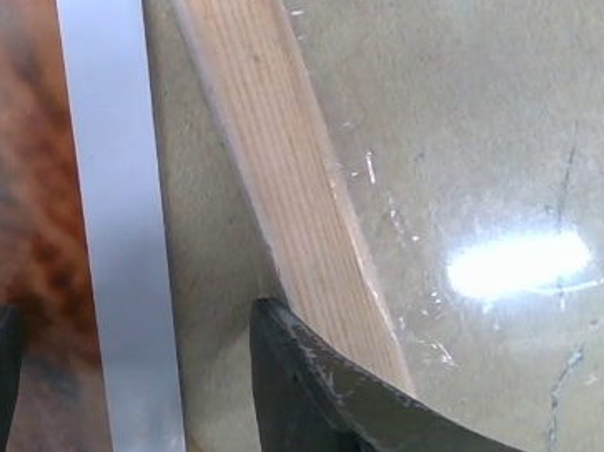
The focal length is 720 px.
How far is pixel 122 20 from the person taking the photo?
0.431 feet

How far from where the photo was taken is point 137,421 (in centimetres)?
15.4

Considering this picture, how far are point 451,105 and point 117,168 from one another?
0.07m

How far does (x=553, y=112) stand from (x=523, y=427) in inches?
2.87

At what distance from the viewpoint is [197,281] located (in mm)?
152

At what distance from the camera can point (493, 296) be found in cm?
16.8

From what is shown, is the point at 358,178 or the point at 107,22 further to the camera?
the point at 358,178

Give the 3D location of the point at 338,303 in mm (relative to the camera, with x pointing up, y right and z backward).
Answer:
(-17, 7, -158)

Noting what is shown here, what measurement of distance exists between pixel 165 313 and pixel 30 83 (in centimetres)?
5.5

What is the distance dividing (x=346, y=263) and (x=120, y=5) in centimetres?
7.1

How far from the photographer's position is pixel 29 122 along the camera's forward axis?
133 millimetres

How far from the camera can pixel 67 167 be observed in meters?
0.14

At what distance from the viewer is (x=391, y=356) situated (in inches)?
6.48

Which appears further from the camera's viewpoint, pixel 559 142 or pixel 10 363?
pixel 559 142

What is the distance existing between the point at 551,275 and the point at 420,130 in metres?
0.04

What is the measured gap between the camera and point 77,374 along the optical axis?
14.8 cm

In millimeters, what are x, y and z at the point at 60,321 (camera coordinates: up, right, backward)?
(-20, -51, -145)

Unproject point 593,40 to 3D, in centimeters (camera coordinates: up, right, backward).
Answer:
(3.8, 5.8, -15.7)

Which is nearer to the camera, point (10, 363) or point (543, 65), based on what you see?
point (10, 363)

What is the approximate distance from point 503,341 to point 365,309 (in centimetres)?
3.4

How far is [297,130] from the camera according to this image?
0.484 feet
